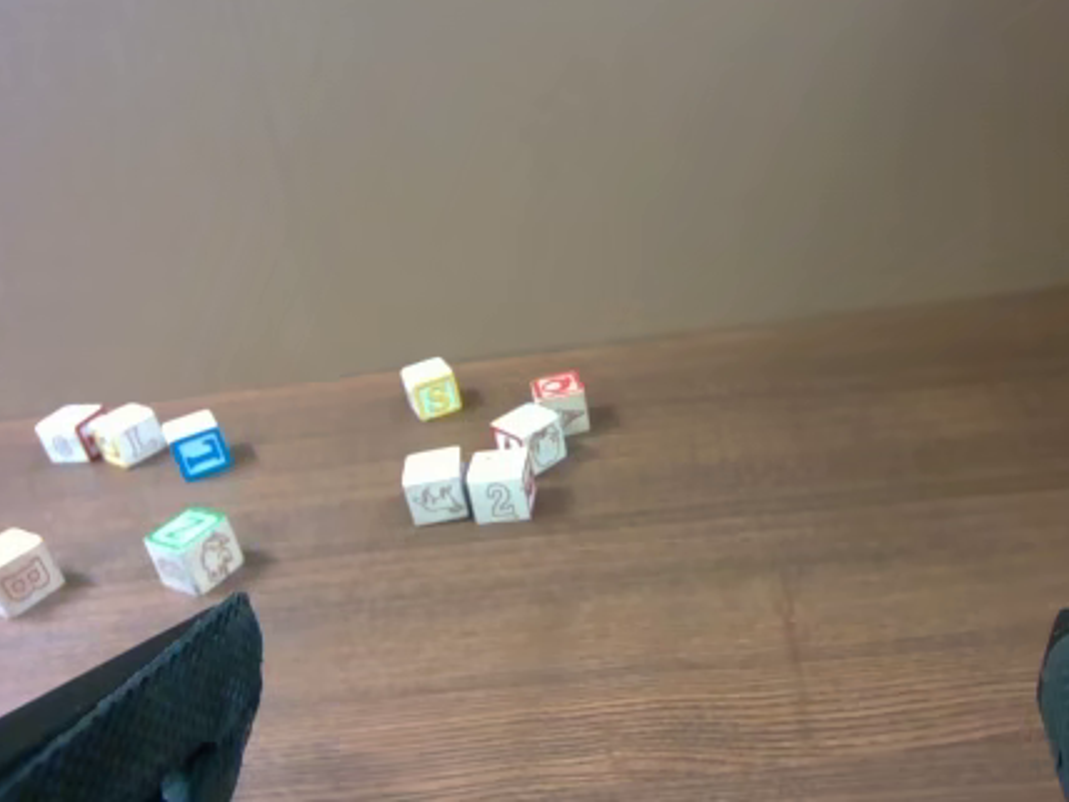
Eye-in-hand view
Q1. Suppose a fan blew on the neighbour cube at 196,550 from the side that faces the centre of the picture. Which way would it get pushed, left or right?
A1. left

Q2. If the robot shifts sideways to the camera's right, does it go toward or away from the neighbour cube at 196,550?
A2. away from

